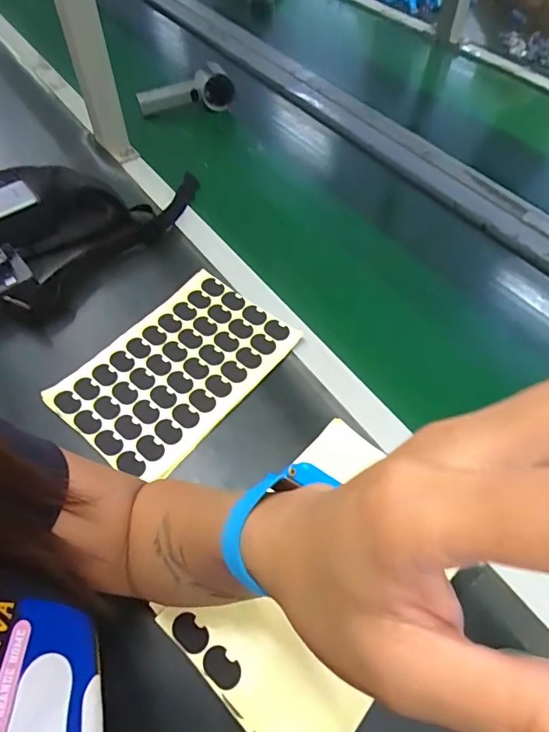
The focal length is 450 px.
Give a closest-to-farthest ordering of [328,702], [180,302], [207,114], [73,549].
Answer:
1. [73,549]
2. [328,702]
3. [180,302]
4. [207,114]

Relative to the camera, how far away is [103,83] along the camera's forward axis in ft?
2.08

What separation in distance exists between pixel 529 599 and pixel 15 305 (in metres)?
0.56

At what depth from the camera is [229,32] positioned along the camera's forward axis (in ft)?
3.10

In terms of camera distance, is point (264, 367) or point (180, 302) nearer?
point (264, 367)

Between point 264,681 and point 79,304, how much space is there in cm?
41.1

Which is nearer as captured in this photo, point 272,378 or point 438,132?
point 272,378

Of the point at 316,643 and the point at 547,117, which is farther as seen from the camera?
the point at 547,117

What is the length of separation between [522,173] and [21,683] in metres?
1.11

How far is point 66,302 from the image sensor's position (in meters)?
0.52

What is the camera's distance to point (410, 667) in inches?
3.97

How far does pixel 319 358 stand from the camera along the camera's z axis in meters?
0.48

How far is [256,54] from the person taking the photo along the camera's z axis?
907mm

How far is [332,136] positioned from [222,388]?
1.751 feet

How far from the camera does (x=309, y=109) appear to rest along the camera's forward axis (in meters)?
0.78

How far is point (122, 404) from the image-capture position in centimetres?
44.7

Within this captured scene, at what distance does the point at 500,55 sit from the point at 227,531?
1.12m

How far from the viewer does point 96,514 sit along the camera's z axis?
272 millimetres

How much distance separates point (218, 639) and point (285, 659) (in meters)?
0.05

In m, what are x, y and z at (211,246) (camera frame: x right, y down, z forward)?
(-0.079, -0.151, 0.574)

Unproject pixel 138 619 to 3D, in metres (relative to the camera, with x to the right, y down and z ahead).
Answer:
(-0.104, 0.194, 0.347)

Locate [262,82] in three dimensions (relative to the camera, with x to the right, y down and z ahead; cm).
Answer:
(-2.3, -53.7, 86.2)

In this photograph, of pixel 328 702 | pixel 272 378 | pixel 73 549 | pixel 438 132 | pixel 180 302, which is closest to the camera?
pixel 73 549
